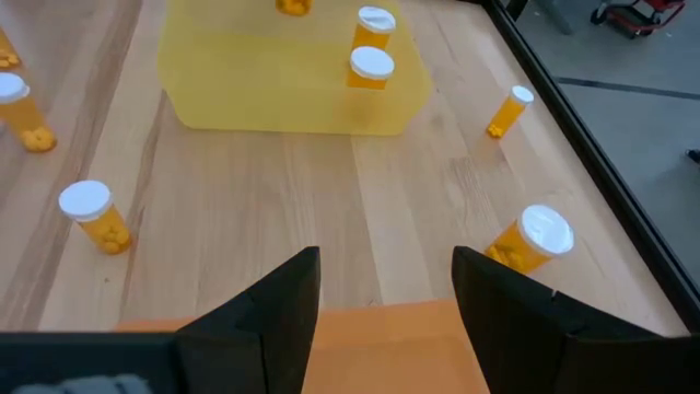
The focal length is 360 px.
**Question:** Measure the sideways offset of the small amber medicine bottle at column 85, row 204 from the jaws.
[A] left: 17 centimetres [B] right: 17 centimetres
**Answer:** A

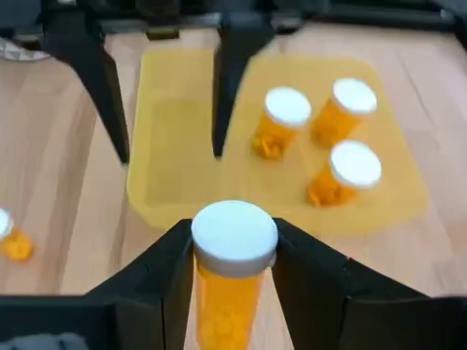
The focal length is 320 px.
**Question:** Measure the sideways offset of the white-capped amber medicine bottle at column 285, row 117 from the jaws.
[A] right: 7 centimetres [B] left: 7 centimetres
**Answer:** A

